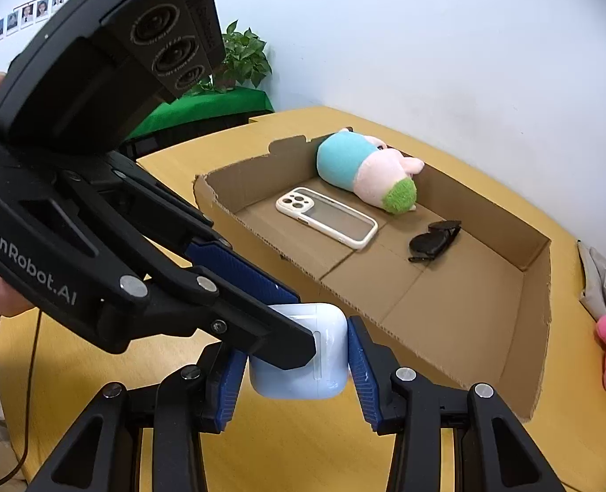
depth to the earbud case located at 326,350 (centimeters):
10.1
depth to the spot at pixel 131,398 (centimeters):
6.1
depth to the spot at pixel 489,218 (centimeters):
38.3
